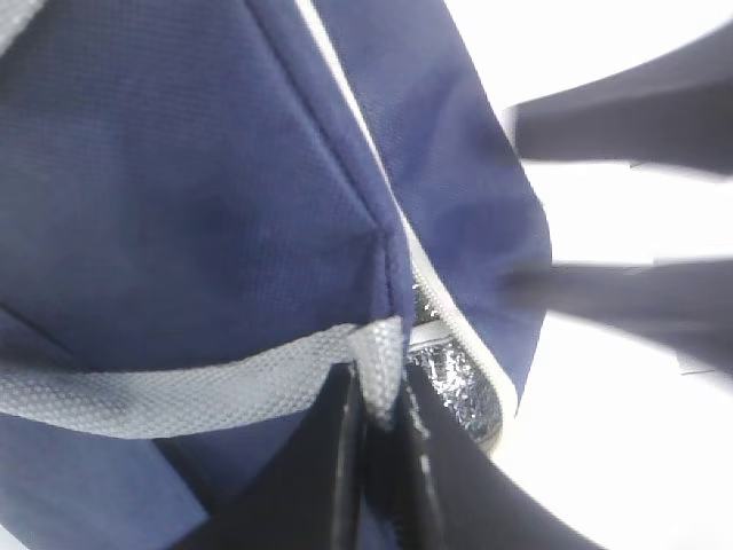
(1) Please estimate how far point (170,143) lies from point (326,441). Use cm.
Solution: approx. 6.4 cm
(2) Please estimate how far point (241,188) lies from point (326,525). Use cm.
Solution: approx. 6.8 cm
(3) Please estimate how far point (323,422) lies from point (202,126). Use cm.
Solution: approx. 6.0 cm
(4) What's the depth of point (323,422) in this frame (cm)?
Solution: approx. 9.6 cm
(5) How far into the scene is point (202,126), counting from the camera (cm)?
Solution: approx. 10.9 cm
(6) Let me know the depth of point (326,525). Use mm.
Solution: approx. 71 mm
